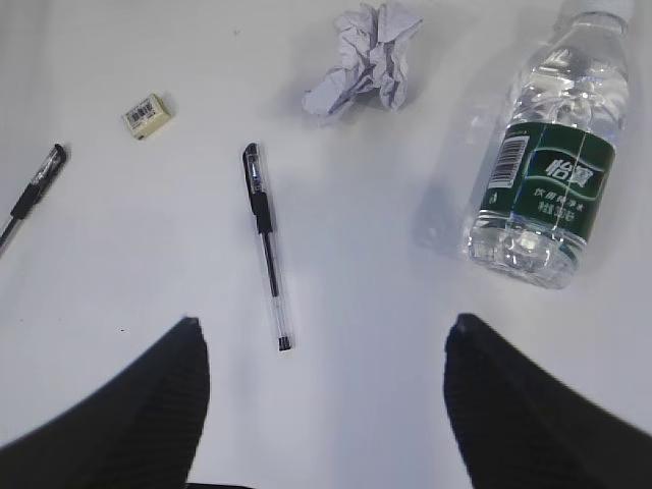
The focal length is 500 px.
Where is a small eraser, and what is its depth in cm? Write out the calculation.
Location: (144, 114)
Opposite edges: (129, 129), (163, 105)
Apparent size = √((163 - 129)² + (129 - 105)²) = 42 px
Real size ≈ 3.3 cm
Depth = focal length × real size / apparent size = 500 × 3.3 / 42 = 39.3 cm
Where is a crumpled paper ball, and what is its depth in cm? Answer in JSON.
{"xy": [367, 60], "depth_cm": 32.1}
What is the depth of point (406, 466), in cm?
31.6
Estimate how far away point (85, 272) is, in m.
0.396
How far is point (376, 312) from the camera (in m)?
0.336
